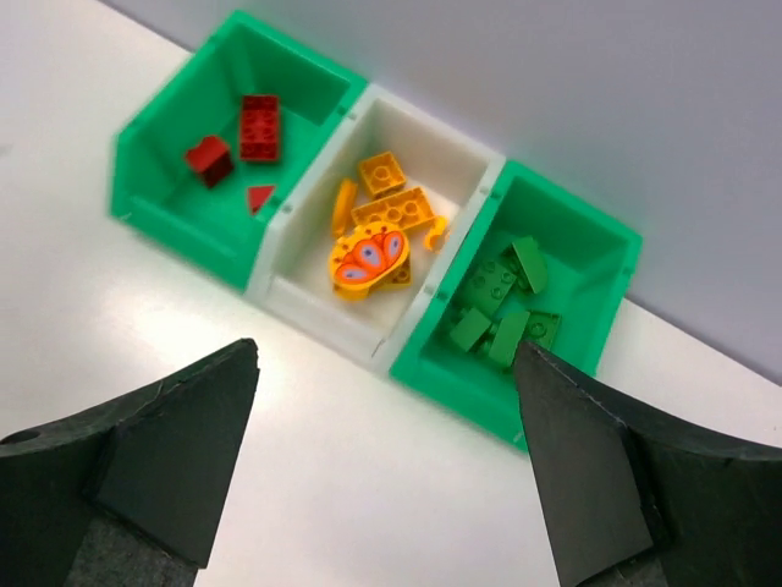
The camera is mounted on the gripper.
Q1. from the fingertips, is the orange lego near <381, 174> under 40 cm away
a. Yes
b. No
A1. a

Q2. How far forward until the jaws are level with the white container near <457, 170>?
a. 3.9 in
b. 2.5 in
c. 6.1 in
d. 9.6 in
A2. d

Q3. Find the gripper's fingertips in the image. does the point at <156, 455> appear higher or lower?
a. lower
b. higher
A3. a

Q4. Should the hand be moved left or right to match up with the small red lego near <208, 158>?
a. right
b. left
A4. b

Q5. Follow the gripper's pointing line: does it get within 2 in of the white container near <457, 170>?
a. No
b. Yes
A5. a

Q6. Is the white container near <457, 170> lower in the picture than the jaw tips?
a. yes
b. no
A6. b

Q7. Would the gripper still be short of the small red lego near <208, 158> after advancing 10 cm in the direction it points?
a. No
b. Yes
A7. b

